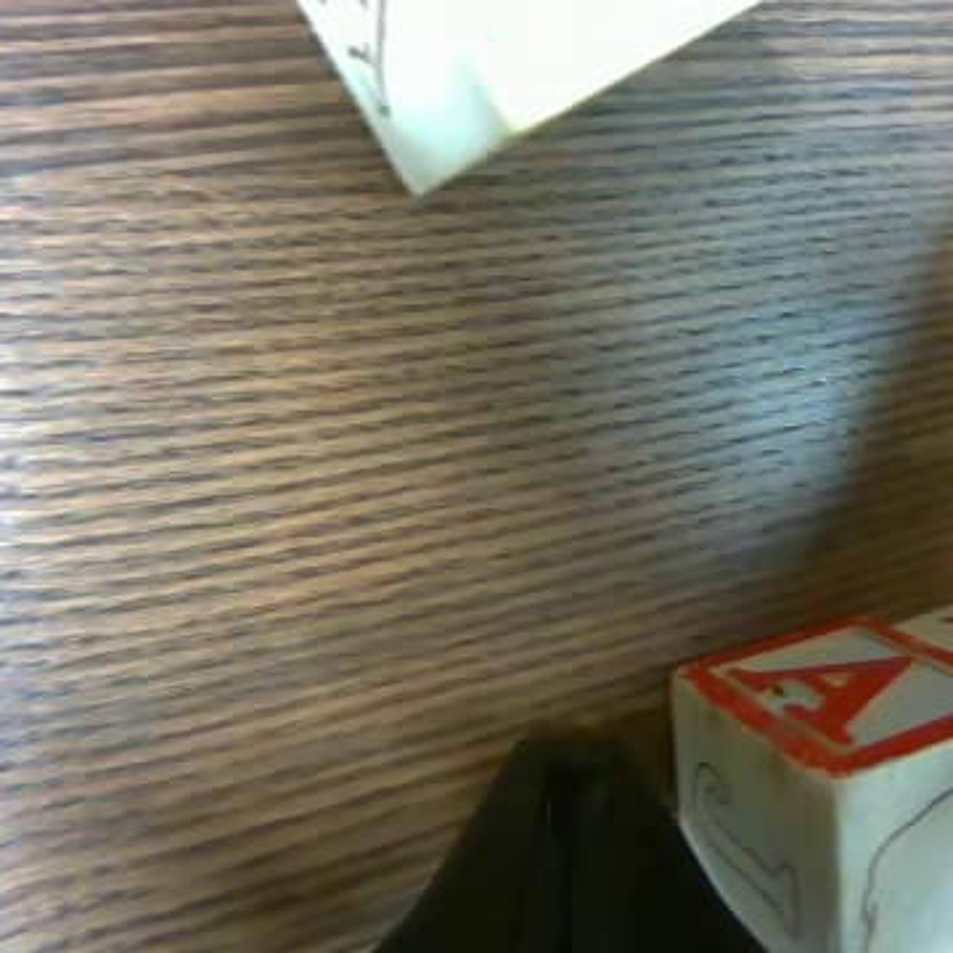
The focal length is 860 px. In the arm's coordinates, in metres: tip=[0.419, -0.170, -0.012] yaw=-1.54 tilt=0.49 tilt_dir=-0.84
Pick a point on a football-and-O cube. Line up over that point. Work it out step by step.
Football-and-O cube: pixel (869, 808)
Going straight down, the gripper lands at: (550, 763)
Offset right in the picture ≈ 0.020 m
Offset up in the picture ≈ 0.005 m, ignoring height (the point only appears below the landing spot because of the viewpoint)
Picture right, in the arm's axes = (cos(yaw), sin(yaw)) = (cos(-1.54), sin(-1.54)) = (0.031, -1.000)
Picture up, in the arm's axes = (-sin(yaw), cos(yaw)) = (1.000, 0.031)
Move = offset right × picture right + offset up × picture up = 0.020 × (0.031, -1.000) + 0.005 × (1.000, 0.031) = (0.006, -0.020) m
New position = tip + move = (0.419, -0.170) + (0.006, -0.020) = (0.425, -0.190) m
Length of the move = √(0.006² + (-0.020)²) = 0.021 m
Lined up before the move (within 0.02 m)? 0.021 ≥ 0.02, so no
